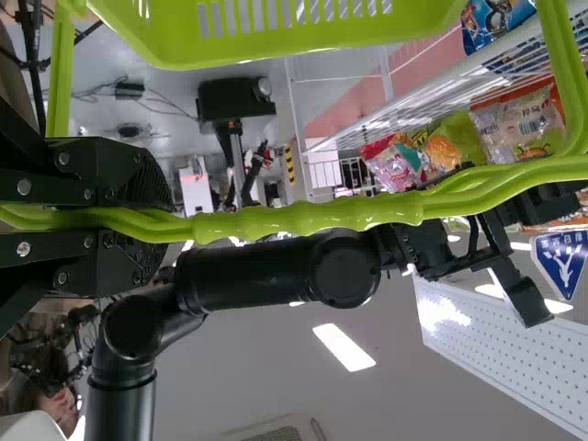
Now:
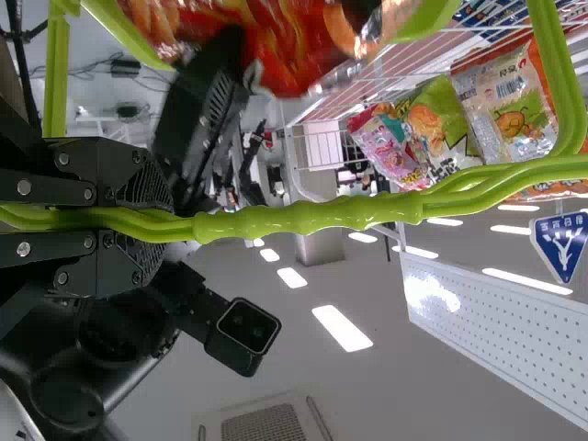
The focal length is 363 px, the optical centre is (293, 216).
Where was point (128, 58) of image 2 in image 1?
[132, 81]
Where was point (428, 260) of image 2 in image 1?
[441, 285]
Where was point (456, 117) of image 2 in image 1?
[474, 149]
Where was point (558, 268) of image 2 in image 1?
[559, 285]
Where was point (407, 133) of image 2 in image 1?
[424, 162]
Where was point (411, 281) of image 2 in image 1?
[424, 304]
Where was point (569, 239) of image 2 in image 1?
[569, 256]
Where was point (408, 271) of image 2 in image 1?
[422, 294]
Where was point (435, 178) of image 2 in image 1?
hidden
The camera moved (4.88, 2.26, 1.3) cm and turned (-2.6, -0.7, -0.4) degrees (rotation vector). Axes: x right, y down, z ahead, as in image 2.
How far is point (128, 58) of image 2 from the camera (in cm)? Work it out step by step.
Same point in image 1: (132, 81)
Lens distortion: small
Without the rotation = (132, 81) rotated by (2.6, 0.7, 0.4) degrees = (135, 62)
Disparity in x = 135 - 128 = 7 px, too small to triangulate
Depth by eye ≈ 252.2 cm
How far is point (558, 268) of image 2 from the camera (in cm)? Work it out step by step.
Same point in image 1: (559, 285)
Lens distortion: small
Without the rotation = (559, 285) rotated by (2.6, 0.7, 0.4) degrees = (563, 270)
Disparity in x = 563 - 558 = 5 px, too small to triangulate
Depth by eye ≈ 241.7 cm
